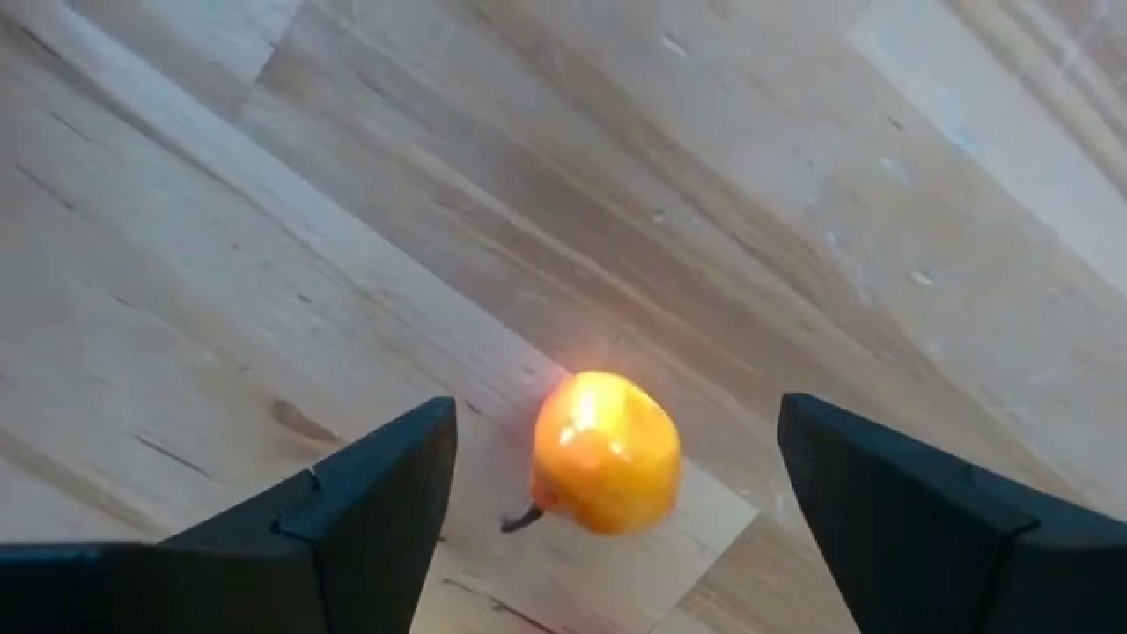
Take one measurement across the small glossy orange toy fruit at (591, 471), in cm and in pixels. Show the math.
True size ≈ 3.1 cm
Edges: (590, 530), (593, 370)
Size in the image = √((593 - 590)² + (530 - 370)²) = 160 px
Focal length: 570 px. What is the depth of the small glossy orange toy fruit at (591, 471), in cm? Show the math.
Depth = focal length · true size / size in the image = 570 · 3.1 / 160 = 11.0 cm
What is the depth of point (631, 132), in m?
0.116
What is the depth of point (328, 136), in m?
0.116
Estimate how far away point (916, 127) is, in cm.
11.6
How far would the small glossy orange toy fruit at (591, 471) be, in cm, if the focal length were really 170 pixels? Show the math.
Depth = focal length · true size / size in the image = 170 · 3.1 / 160 = 3.3 cm
